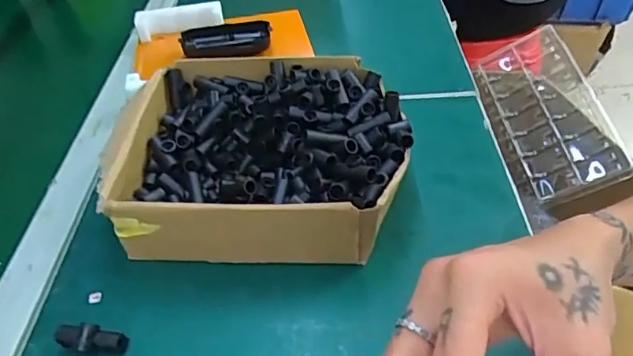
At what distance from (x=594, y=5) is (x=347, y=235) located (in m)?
1.393

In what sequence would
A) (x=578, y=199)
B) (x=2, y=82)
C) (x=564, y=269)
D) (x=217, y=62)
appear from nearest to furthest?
(x=564, y=269)
(x=217, y=62)
(x=578, y=199)
(x=2, y=82)

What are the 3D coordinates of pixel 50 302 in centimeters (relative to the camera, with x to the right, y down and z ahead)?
(-21.1, 9.9, 40.9)

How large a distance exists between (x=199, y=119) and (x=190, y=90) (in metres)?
0.065

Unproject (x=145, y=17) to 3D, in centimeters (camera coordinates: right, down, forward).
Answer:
(-22.3, -20.9, 67.2)

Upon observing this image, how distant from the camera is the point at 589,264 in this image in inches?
9.27

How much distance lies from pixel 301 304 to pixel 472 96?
31.5cm

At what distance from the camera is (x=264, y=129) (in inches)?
19.04

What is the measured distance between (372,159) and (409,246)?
0.079 m

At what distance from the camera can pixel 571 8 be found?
144.2 centimetres

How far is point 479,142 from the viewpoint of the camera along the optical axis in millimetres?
523

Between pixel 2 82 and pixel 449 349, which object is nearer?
pixel 449 349

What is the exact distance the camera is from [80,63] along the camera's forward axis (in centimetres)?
136.6

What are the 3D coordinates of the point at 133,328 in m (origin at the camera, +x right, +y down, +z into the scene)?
(-0.137, 0.113, 0.387)

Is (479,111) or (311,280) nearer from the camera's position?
(311,280)

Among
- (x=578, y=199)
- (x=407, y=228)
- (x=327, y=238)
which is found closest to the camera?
(x=327, y=238)

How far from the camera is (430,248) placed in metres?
0.434

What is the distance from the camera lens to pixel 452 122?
0.540 m

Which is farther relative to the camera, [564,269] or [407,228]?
[407,228]

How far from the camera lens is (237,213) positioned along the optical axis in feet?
1.235

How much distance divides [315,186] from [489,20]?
82.9cm

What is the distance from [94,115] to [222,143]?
171 millimetres

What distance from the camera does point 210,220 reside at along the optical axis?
0.385 meters
